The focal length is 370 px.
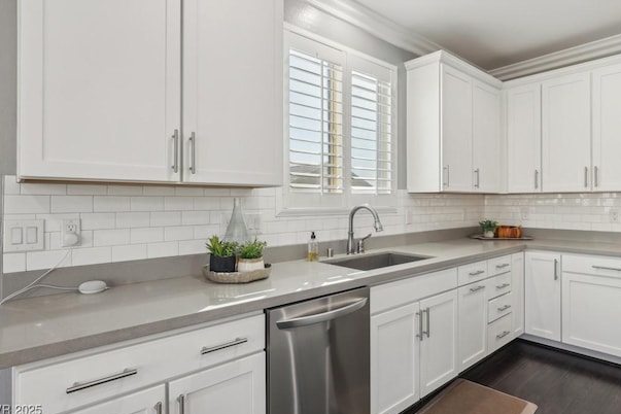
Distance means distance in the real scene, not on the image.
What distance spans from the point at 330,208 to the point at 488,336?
162 cm

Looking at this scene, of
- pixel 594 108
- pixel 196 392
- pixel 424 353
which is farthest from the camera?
pixel 594 108

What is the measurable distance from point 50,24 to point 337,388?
1.87 metres

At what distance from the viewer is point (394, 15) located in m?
2.83

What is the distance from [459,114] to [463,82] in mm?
295

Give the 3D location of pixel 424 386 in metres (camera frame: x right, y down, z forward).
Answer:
(0.71, 1.11, 2.30)

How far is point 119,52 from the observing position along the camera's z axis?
141 centimetres

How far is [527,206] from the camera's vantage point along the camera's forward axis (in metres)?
3.93

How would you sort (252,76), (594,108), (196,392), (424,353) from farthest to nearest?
1. (594,108)
2. (424,353)
3. (252,76)
4. (196,392)

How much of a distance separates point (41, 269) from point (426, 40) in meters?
3.24

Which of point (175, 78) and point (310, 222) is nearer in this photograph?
point (175, 78)

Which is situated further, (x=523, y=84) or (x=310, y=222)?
(x=523, y=84)

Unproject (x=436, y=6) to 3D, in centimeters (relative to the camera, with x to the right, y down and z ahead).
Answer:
(92, -147, 270)

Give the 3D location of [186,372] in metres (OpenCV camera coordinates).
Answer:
(-0.43, 0.58, 1.31)

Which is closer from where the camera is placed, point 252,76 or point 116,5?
point 116,5

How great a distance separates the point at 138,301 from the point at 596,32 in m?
3.99

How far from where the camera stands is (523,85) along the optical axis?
3.60 m

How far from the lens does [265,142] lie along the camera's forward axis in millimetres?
1857

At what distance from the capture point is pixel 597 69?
316cm

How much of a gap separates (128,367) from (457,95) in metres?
3.06

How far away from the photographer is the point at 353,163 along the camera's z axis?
2.78 meters

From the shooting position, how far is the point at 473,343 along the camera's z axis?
2.72 meters

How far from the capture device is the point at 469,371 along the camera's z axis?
9.23 ft
